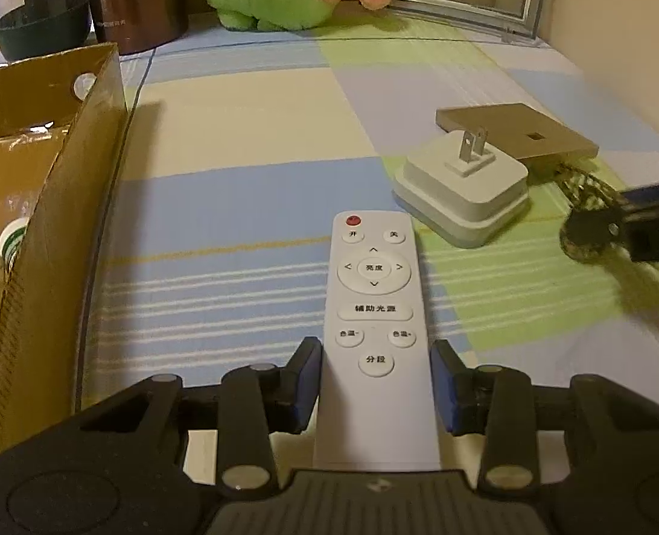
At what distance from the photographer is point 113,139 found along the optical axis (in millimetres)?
268

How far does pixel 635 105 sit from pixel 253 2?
403 millimetres

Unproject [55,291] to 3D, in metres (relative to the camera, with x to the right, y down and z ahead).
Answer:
(-0.116, 0.012, 0.164)

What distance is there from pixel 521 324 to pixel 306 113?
0.213 metres

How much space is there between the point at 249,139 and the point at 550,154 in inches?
7.71

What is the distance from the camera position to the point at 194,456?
5.83 inches

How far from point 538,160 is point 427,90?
13.7cm

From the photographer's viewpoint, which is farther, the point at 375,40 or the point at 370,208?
the point at 375,40

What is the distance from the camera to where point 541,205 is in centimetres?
25.1

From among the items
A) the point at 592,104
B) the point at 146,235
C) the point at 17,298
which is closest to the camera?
the point at 17,298

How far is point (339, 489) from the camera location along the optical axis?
0.199ft

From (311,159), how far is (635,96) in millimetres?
343

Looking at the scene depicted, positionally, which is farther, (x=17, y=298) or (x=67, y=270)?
(x=67, y=270)

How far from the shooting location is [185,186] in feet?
0.846

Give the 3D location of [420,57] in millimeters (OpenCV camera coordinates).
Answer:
(84, -202, 393)

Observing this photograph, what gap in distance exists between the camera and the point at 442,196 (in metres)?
0.224

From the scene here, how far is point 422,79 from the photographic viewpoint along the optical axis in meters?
0.361

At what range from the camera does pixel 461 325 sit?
195mm

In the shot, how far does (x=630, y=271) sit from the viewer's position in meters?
0.215

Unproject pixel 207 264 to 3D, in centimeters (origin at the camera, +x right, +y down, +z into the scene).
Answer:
(-6.0, -0.1, 21.7)

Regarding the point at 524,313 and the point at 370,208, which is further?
the point at 370,208

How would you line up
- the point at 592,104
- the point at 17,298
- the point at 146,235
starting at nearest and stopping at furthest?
the point at 17,298
the point at 146,235
the point at 592,104

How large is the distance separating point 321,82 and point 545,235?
0.219m
